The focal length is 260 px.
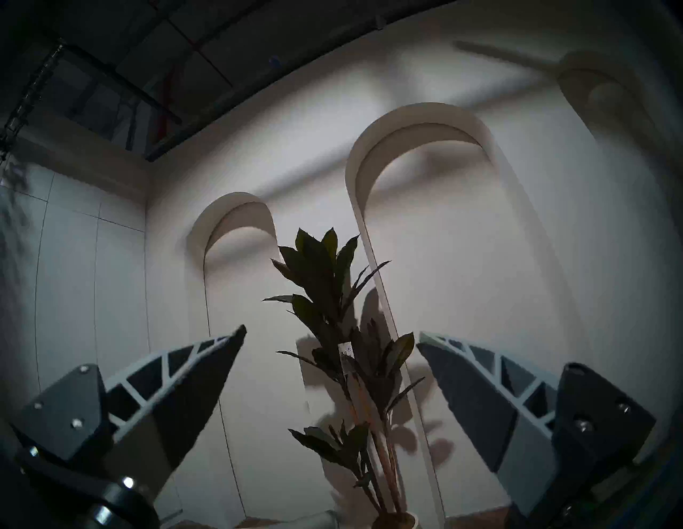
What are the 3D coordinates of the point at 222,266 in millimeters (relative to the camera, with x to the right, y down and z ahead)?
(-851, 30, 1906)

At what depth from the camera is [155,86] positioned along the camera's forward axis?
10.246 ft

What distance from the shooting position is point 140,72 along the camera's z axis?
9.342ft

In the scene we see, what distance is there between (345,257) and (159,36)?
383.1 cm

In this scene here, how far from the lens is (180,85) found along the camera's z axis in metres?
3.267

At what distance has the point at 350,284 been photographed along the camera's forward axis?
1.287 meters

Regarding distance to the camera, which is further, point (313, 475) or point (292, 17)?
point (292, 17)

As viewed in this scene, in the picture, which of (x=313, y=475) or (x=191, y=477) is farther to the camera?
(x=191, y=477)

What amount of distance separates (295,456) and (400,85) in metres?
2.303

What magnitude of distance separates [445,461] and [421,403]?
1.051ft

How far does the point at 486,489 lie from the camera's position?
1.029 meters

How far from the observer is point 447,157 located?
144.2cm

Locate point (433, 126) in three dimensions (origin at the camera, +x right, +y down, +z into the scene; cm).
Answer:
(60.5, -84.0, 151.3)

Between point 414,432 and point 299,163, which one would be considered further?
point 299,163

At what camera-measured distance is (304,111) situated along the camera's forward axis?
1.693 m

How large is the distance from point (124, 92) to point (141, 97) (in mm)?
2604

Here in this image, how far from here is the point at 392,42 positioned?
1556 mm

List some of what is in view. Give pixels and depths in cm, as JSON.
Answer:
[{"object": "potted plant", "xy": [332, 332], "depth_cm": 104.5}]
